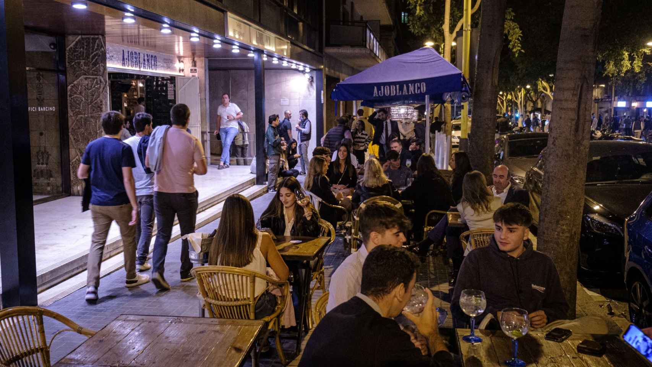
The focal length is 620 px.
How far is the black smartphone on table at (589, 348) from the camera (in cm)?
348.8
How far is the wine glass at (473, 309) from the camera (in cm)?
379.7
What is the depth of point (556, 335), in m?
3.70
